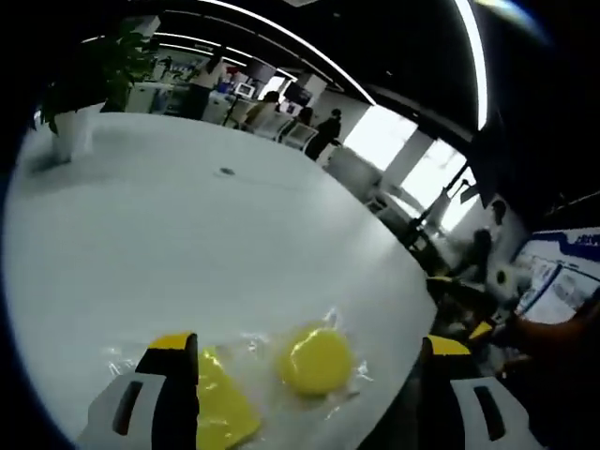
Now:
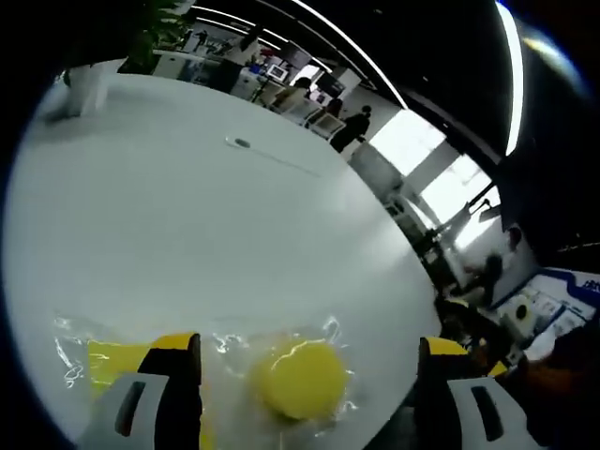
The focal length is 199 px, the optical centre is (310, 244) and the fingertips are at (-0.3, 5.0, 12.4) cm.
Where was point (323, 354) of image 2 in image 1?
[333, 339]
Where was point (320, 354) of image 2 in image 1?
[330, 340]
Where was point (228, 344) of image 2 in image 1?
[254, 342]
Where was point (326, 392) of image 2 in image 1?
[339, 371]
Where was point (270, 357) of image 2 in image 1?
[289, 346]
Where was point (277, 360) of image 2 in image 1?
[295, 348]
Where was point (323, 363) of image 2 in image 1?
[334, 346]
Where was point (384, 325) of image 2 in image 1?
[382, 312]
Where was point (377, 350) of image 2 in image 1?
[378, 332]
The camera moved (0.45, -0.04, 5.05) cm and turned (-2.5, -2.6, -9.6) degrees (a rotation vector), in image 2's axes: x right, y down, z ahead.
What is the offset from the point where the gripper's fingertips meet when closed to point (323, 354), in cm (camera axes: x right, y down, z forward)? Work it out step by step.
In image 1: (333, 339)
Lens distortion: too large to triangulate
Depth: about 15.9 cm
Right of the camera: about 1.2 cm
Down from the camera: about 9.9 cm
Offset = (right, down, depth) - fingertips = (1.2, 9.9, 15.9) - (-0.3, 5.0, 12.4) = (1.5, 4.9, 3.5) cm
If I closed now, would that point be between the fingertips? no
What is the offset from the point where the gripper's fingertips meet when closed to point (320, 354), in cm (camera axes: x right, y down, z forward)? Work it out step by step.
In image 1: (330, 340)
Lens distortion: too large to triangulate
Depth: about 15.6 cm
Right of the camera: about 0.9 cm
Down from the camera: about 9.7 cm
Offset = (right, down, depth) - fingertips = (0.9, 9.7, 15.6) - (-0.3, 5.0, 12.4) = (1.2, 4.7, 3.2) cm
If I closed now, would that point be between the fingertips? no
